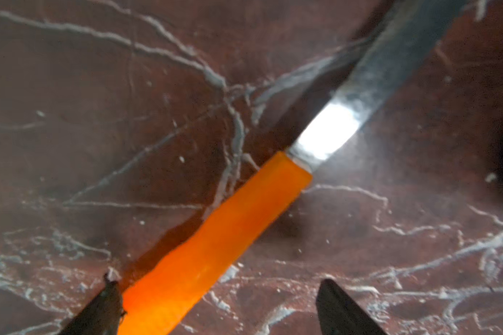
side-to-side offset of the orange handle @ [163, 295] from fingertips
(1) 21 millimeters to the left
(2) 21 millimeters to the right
(1)
